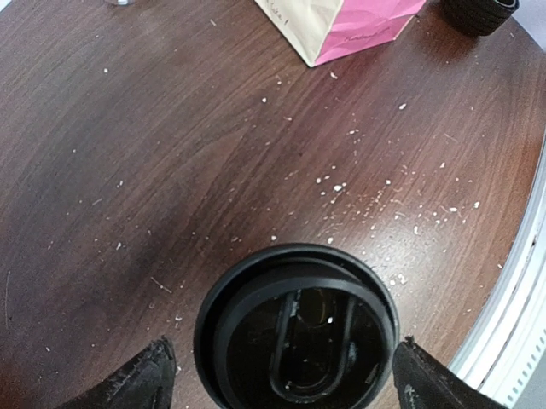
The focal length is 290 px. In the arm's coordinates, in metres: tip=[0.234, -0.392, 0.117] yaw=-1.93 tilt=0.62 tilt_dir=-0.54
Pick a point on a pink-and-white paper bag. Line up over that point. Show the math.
Pink-and-white paper bag: at (327, 30)
Spot straight below the gripper: (283, 357)
Error right in the image ≈ 0.038 m
Error up in the image ≈ 0.196 m
Image right, in the arm's axes = (cos(yaw), sin(yaw)) = (cos(-1.93), sin(-1.93)) = (-0.352, -0.936)
Image up, in the arm's axes = (-sin(yaw), cos(yaw)) = (0.936, -0.352)
Move = error right × image right + error up × image up = 0.038 × (-0.352, -0.936) + 0.196 × (0.936, -0.352) = (0.170, -0.105) m
Goal = tip + move = (0.234, -0.392) + (0.170, -0.105) = (0.404, -0.497) m
Distance to move = √(0.170² + (-0.105)²) = 0.200 m
Lined up to begin with (within 0.02 m)? 0.200 ≥ 0.02, so no
